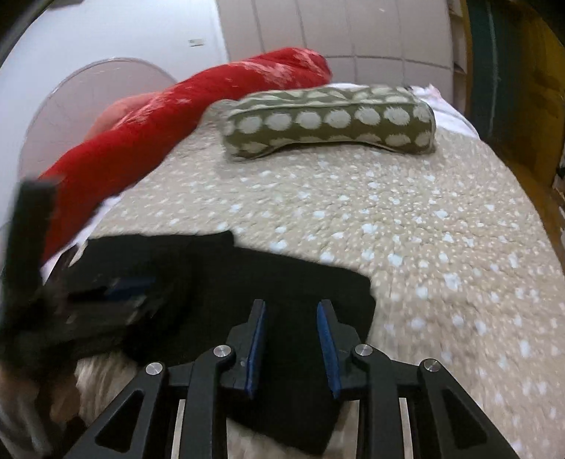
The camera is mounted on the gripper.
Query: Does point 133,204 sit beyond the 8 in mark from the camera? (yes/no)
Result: yes
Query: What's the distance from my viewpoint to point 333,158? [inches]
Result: Around 14.2 in.
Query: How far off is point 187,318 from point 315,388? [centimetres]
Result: About 11.1 cm apart.
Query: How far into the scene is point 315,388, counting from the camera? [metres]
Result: 0.100 m from the camera.
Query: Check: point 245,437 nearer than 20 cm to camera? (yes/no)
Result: yes
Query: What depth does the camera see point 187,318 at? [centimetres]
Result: The depth is 15.8 cm.
